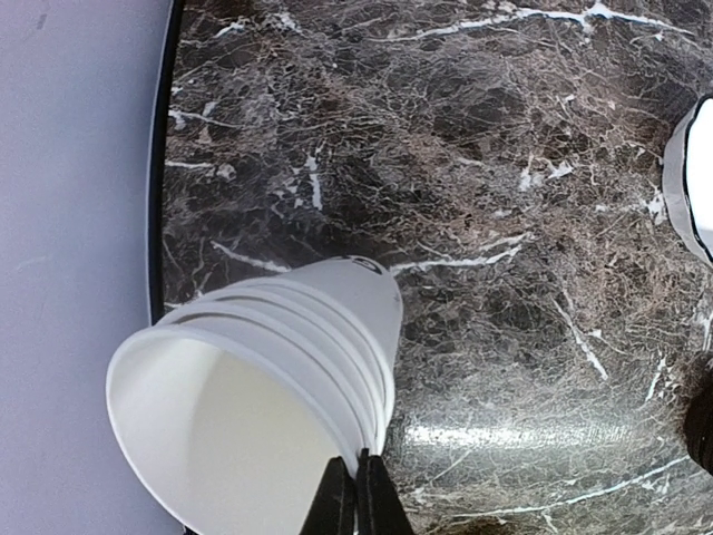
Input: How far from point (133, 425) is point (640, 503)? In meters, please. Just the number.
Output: 0.428
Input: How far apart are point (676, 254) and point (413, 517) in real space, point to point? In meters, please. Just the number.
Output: 0.315
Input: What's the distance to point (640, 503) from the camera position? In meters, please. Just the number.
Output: 0.250
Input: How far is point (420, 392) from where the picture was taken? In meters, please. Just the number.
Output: 0.273
